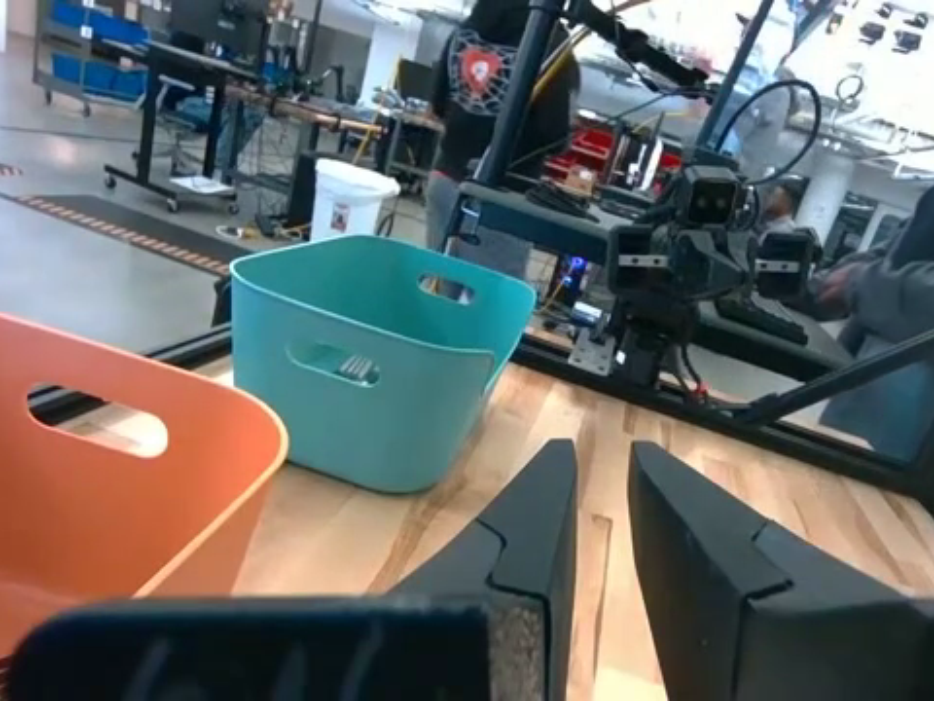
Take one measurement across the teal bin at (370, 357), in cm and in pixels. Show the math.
Real size ≈ 16.4 cm
Edge pixels: (232, 313), (484, 397)
Size in the image = √((484 - 232)² + (397 - 313)²) = 266 px
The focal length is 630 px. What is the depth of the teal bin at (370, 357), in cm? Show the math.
Depth = focal length · real size / size in the image = 630 · 16.4 / 266 = 38.8 cm
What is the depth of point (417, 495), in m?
0.441
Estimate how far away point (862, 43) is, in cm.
394.4
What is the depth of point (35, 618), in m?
0.262
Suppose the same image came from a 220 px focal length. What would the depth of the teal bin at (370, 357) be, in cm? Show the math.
Depth = focal length · real size / size in the image = 220 · 16.4 / 266 = 13.6 cm
